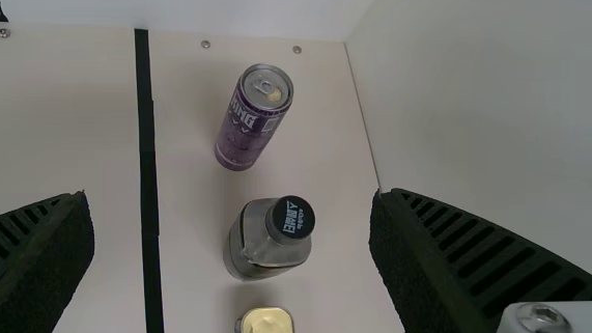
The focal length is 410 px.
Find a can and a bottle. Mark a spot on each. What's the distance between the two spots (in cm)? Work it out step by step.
Can: at (261, 101), depth ≈ 39.4 cm
Bottle: at (268, 243), depth ≈ 35.6 cm
Difference across the image ≈ 13.1 cm
Depth difference = 39.4 - 35.6 = 3.8 cm
Distance = sqrt(difference across the image^2 + depth difference^2) = sqrt(13.1^2 + 3.8^2) = 13.6 cm
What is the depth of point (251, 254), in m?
0.37
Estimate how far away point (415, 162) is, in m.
0.51
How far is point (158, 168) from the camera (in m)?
0.50
